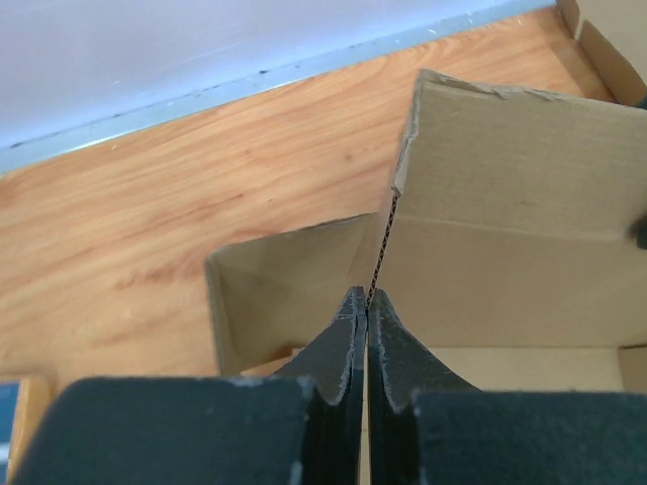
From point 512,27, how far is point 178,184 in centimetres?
40.7

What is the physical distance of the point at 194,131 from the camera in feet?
1.338

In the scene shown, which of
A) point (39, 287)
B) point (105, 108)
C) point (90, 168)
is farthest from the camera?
point (105, 108)

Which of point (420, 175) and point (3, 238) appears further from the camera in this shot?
point (3, 238)

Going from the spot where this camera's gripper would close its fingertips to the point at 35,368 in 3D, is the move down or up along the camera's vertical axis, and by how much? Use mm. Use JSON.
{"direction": "down", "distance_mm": 71}

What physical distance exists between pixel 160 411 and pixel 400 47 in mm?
513

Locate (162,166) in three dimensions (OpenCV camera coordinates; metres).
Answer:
(-0.138, -0.066, 0.394)

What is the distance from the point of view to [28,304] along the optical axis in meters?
0.346

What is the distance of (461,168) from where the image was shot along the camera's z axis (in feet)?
0.499

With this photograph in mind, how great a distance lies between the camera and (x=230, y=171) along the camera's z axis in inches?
15.60

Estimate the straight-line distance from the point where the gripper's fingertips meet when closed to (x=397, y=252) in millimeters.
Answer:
49

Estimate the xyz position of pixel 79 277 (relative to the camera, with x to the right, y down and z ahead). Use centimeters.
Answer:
(-18.6, 2.7, 35.6)

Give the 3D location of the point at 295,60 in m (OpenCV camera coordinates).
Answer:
(-0.028, -0.191, 0.463)

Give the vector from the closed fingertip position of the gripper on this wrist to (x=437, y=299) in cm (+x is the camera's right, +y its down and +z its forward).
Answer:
(4.7, 1.2, 8.2)

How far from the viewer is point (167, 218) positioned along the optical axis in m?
0.377

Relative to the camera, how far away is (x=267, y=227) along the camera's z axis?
1.240 feet

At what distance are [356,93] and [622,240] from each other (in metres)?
0.308

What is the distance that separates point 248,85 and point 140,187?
151 mm

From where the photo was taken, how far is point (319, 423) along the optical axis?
4.0 cm

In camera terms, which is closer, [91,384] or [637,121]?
[91,384]

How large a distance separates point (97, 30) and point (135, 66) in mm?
45

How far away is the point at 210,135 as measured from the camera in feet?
1.337

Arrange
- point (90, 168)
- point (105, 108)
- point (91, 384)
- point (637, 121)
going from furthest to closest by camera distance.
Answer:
1. point (105, 108)
2. point (90, 168)
3. point (637, 121)
4. point (91, 384)

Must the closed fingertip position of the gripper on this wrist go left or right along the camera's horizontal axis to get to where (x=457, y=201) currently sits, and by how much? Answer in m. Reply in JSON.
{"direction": "right", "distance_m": 0.037}

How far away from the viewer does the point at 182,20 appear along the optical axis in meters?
0.372

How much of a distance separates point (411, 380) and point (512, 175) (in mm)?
107

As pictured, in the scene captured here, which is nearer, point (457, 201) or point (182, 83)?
point (457, 201)
